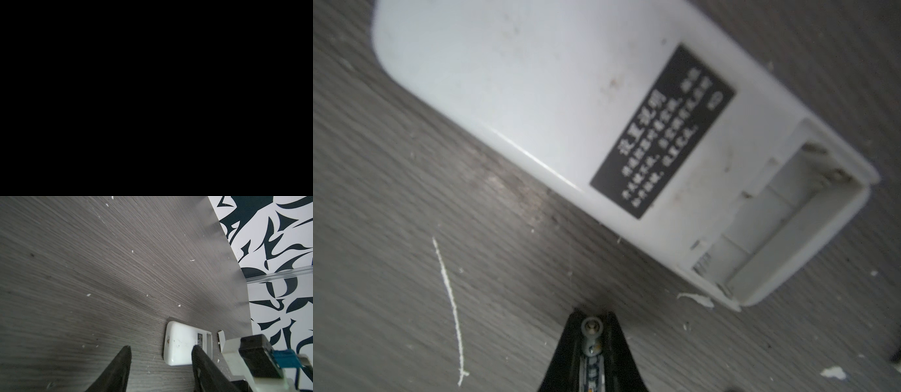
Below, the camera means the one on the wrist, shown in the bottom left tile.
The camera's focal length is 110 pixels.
> In the left-right direction, how far is the small loose white cover plate near (221, 340) from the fingers? [centimeters] Format: JSON Positive means left.
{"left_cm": -16.7}
> The remote near (182, 343), left of the hand or right of it? Format: JSON
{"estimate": "right"}
> Along the approach axis only, how far from the fingertips to the remote near (182, 343)? [centimeters] Format: JSON
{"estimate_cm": 5.1}
> how far do the fingers have to go forward to get to the small loose white cover plate near (221, 340)
[centimeters] Format: JSON
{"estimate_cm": 14.3}
